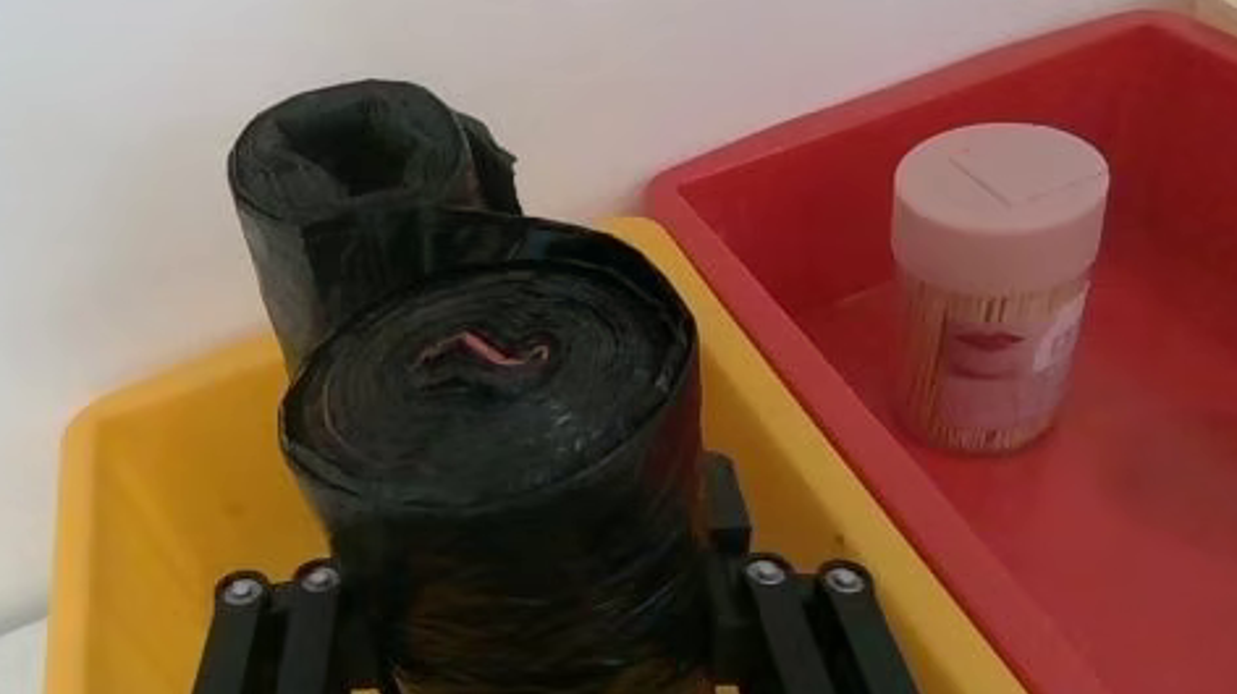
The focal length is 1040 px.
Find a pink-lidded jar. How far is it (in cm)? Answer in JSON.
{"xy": [999, 202], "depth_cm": 25.5}
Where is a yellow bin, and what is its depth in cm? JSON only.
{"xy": [179, 496], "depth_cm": 31.1}
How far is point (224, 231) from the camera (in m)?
0.279
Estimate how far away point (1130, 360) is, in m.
0.318
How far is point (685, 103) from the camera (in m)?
0.307
